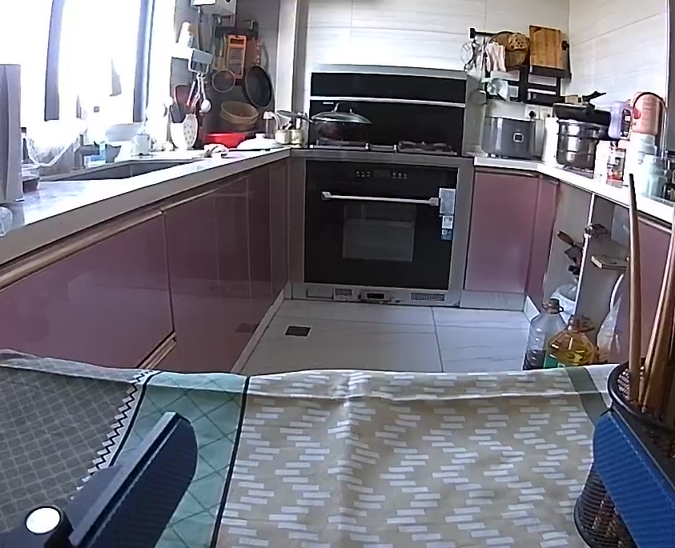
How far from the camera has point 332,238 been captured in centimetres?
248.9

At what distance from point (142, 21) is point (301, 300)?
1650 millimetres

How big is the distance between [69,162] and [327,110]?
1.69 metres

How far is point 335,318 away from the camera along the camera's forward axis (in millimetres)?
2389

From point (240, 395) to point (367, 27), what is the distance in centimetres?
276.2

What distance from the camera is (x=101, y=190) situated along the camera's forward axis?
0.94 m

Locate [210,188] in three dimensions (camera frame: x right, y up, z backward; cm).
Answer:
(-37.5, 24.8, -139.9)

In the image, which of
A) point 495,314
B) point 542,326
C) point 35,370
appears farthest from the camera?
point 495,314

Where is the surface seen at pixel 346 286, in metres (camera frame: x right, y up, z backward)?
(0.045, -0.062, -2.566)

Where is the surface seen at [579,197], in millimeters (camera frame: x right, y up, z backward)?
(967, 314, -1803)

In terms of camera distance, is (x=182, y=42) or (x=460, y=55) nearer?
(x=182, y=42)

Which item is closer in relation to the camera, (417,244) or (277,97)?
(417,244)

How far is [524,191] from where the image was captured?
230.6 cm

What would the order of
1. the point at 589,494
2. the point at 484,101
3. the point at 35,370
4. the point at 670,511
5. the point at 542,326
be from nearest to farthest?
the point at 670,511 < the point at 589,494 < the point at 35,370 < the point at 542,326 < the point at 484,101

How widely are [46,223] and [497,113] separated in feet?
8.43

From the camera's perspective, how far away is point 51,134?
4.230 feet

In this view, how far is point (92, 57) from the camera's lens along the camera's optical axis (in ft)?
4.17

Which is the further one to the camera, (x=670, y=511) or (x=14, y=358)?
(x=14, y=358)

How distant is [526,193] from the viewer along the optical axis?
230.5 centimetres

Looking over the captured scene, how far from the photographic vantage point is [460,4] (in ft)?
8.34

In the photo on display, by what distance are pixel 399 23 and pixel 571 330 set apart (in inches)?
79.51

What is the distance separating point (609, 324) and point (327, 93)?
76.94 inches

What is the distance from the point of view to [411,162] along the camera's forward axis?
233.0 centimetres
